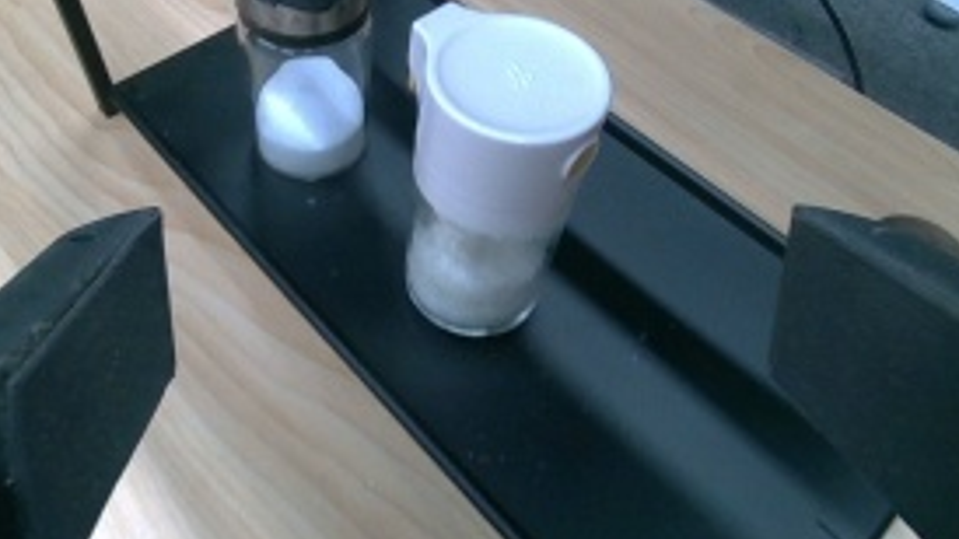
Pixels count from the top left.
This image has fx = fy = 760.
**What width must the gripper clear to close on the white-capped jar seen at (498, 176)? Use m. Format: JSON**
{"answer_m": 0.055}

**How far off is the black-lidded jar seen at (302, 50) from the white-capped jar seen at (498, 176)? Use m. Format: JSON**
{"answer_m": 0.115}

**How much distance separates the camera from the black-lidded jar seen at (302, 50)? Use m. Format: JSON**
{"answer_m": 0.311}

